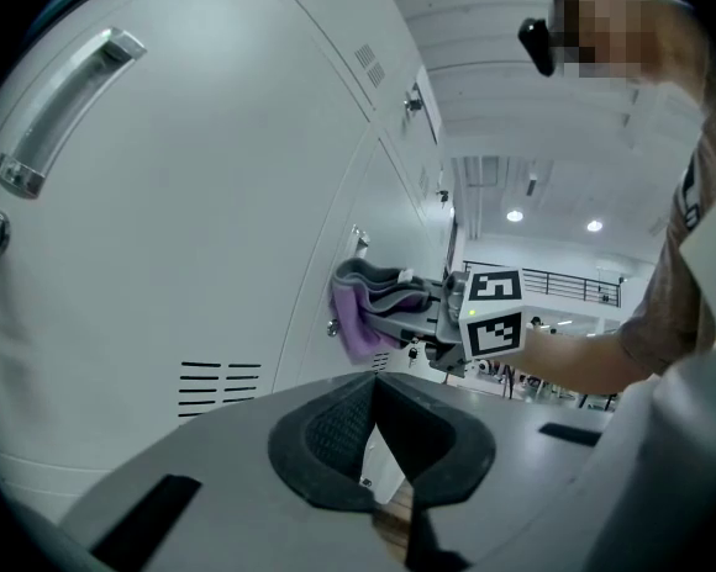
I want to know how far the cloth @ (358, 317) is from the camera. (in cm)

Approximately 23.0 cm.

Estimate the camera's range to pixel (493, 194). (in cm)

Approximately 375.1 cm.

I'd like the distance from the camera to pixel (521, 167). (in cm)

Approximately 271.4 cm.

Is the camera closer to pixel (245, 151) than to pixel (285, 343)?

Yes.

What is the distance between the camera and pixel (277, 312) in cm?

Approximately 15.9 cm.

Distance from camera: which is greater, pixel (456, 127) or pixel (412, 406)?

Pixel (456, 127).

Checking: how far is the cloth @ (358, 317) from pixel (277, 312) in cm?

Approximately 10.3 cm.

